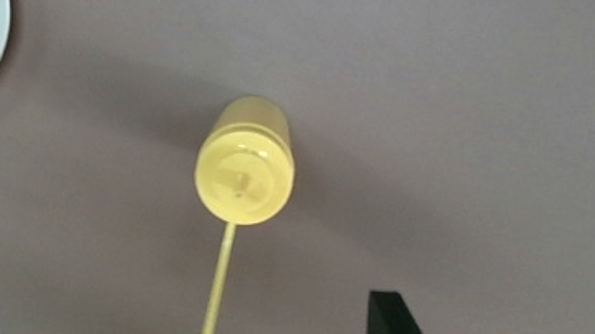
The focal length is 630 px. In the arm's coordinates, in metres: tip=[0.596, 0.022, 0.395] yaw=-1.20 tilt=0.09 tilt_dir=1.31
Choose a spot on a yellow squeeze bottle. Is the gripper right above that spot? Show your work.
Yellow squeeze bottle: pixel (245, 163)
Where the gripper would land: (234, 147)
Error right in the picture ≈ 0.007 m
Error up in the picture ≈ -0.009 m
Picture right, in the arm's axes = (cos(yaw), sin(yaw)) = (cos(-1.20), sin(-1.20)) = (0.362, -0.932)
Picture up, in the arm's axes = (-sin(yaw), cos(yaw)) = (0.932, 0.362)
Move = error right × picture right + error up × picture up = 0.007 × (0.362, -0.932) + (-0.009) × (0.932, 0.362) = (-0.006, -0.010) m
Goal = tip + move = (0.596, 0.022) + (-0.006, -0.010) = (0.590, 0.012) m
Distance to move = √((-0.006)² + (-0.010)²) = 0.012 m
Lined up (within 0.02 m)? 0.012 < 0.02, so yes
